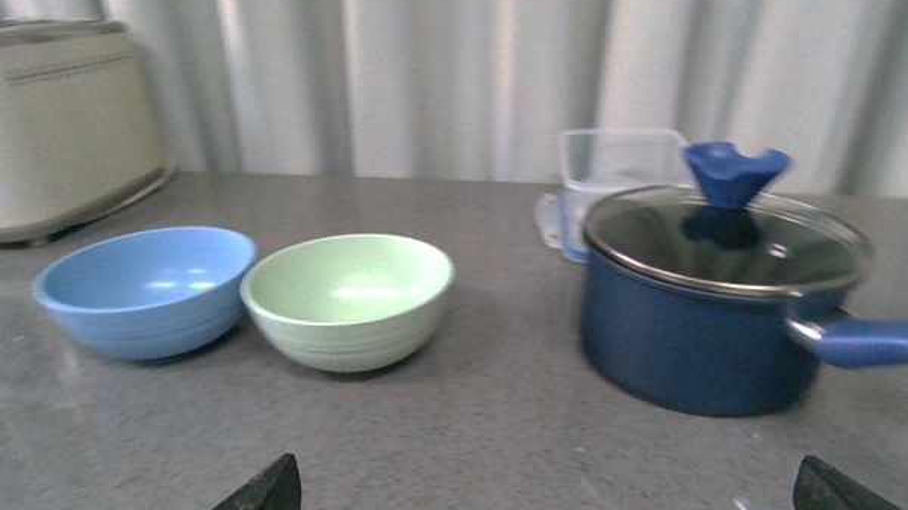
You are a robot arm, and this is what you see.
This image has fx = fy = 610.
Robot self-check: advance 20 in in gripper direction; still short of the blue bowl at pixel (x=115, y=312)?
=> no
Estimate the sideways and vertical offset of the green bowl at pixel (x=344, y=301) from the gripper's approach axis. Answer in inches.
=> Go 4.5 in left and 5.3 in down.
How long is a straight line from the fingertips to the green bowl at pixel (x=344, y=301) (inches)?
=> About 14.7 in straight-line.
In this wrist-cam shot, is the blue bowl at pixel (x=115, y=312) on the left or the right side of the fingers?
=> Left, judging by the image.
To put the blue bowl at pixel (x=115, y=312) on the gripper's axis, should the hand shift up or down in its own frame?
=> It's down.
